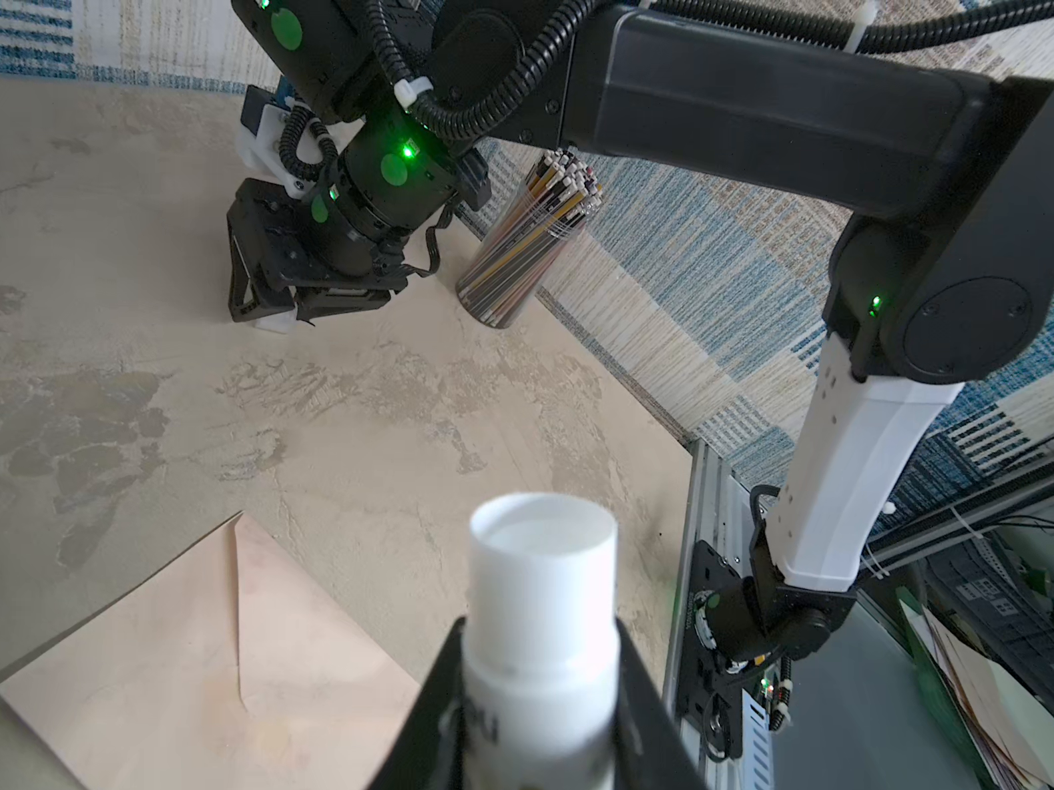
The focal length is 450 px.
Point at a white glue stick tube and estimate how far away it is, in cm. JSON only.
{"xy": [541, 635], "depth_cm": 6.2}
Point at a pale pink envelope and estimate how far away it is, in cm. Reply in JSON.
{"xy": [175, 702], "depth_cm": 21.2}
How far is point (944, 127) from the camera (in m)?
0.193
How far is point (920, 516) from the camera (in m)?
0.648
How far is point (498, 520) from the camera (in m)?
0.069
